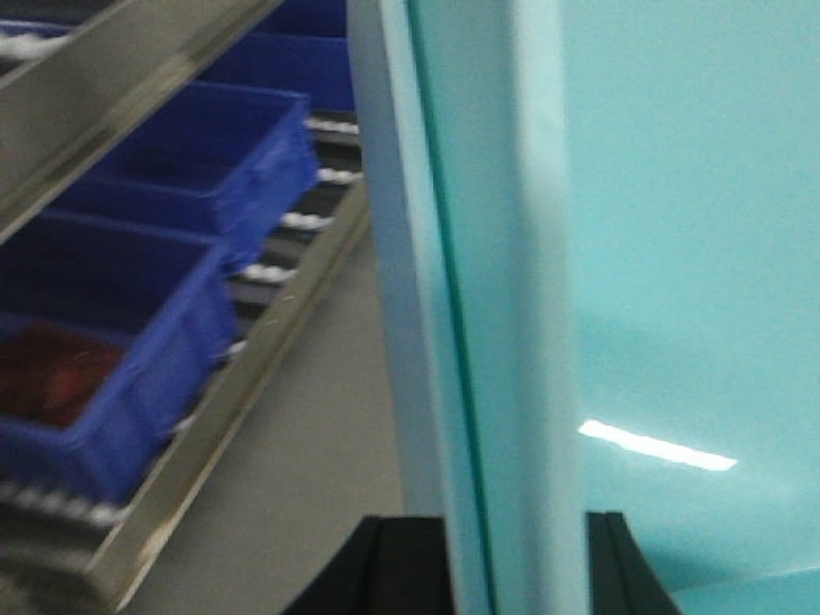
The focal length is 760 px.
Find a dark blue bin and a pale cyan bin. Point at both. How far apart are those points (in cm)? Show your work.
Dark blue bin: at (129, 286), depth: about 118.3 cm
Pale cyan bin: at (771, 182), depth: about 20.3 cm
Gap in the image plane: about 61.4 cm
Depth gap = 118.3 - 20.3 = 98.0 cm
Straight-line distance = sqrt(gap in the image plane^2 + depth gap^2) = sqrt(61.4^2 + 98.0^2) = 115.6 cm
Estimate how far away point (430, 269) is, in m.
0.095
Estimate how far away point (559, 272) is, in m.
0.066
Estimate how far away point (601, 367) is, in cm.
21.2
